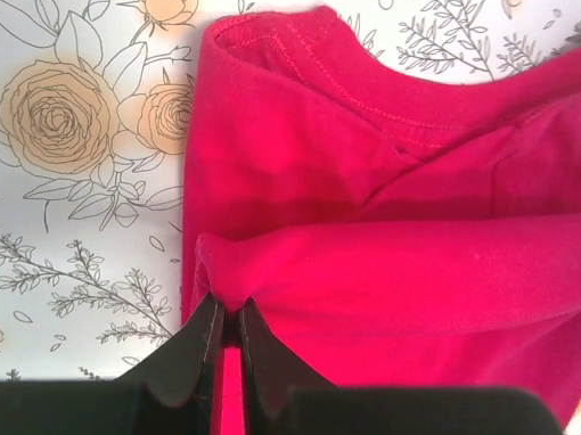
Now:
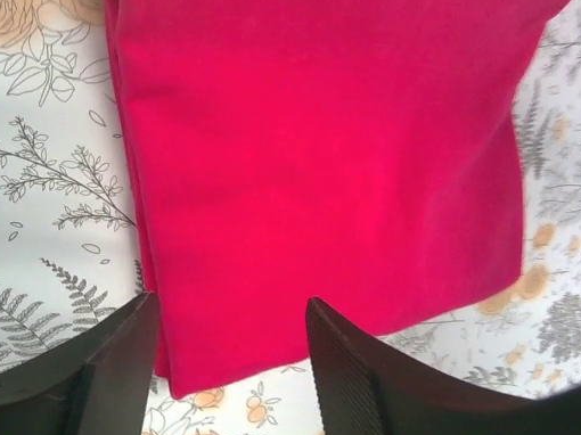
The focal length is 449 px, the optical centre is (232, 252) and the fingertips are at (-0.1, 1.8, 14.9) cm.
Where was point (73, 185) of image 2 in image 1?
[122, 304]
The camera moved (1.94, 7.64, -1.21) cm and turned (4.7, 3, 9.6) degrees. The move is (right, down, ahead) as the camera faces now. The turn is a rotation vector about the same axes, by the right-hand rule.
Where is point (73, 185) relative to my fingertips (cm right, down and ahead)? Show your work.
Match in image 1: (122, 304)
Lens distortion: small
Without the rotation = (122, 304) rotated by (-4.7, -3, -9.6) degrees = (109, 363)
Shift in y = 363 - 185 = 178 px
Pixels from centre = 363 - 252 = 111 px
Depth = (focal length * move down - pixels from centre * move ahead) / shift = (449 * 7.64 - 111 * (-1.21)) / 178 = (3430.36 - (-134.31)) / 178 = 3564.67 / 178 = 20.0 cm
Right of the camera = (x - centre x) * depth / focal length = (73 - 232) * 20.0 / 449 = -7.1 cm
Down from the camera = (y - centre y) * depth / focal length = (185 - 252) * 20.0 / 449 = -3.0 cm
From the fingertips = (right, down, depth) - fingertips = (-7.1, -3.0, 20.0) - (-0.1, 1.8, 14.9) = (-7.0, -4.8, 5.1) cm
Between the fingers? no
